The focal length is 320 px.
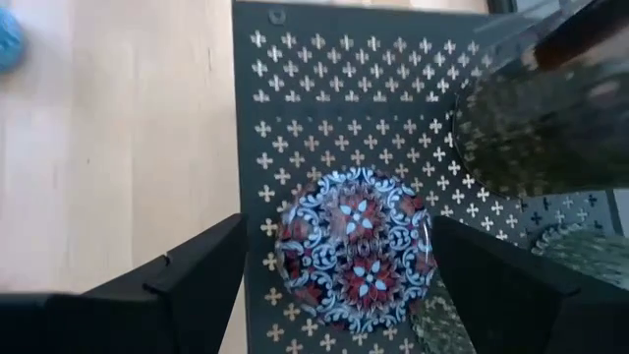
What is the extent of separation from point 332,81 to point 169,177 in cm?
17.8

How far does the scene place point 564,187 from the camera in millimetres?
148

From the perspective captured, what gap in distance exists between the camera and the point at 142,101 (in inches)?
11.02

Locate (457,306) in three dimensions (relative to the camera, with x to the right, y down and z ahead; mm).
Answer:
(42, 38, 92)

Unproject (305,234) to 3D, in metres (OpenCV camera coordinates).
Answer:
(-0.003, 0.022, 0.117)

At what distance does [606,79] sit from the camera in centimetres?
10.4

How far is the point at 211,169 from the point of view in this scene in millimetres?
283

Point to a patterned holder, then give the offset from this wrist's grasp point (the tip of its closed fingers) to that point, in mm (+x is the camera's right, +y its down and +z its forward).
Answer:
[355, 250], offset (5, 9, 9)

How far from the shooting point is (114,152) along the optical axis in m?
0.269

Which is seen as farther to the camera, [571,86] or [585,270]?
[585,270]

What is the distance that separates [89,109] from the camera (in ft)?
0.887

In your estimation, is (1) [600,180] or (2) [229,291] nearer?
(2) [229,291]

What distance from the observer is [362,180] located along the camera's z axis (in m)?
0.125

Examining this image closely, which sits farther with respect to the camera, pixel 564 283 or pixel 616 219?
pixel 616 219

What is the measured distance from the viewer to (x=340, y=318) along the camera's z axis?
0.115m

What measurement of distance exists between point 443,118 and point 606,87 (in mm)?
80

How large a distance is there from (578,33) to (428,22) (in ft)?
0.288

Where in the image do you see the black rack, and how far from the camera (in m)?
(294, 108), 0.164 m
